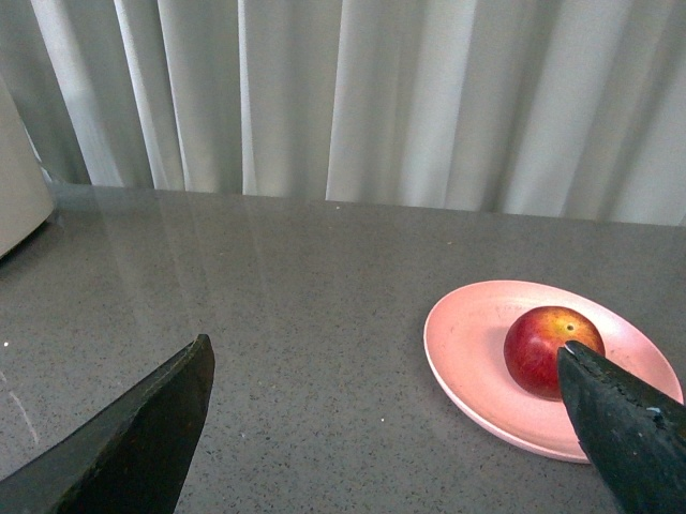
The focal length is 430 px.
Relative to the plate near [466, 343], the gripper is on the left.
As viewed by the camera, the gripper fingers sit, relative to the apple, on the left.
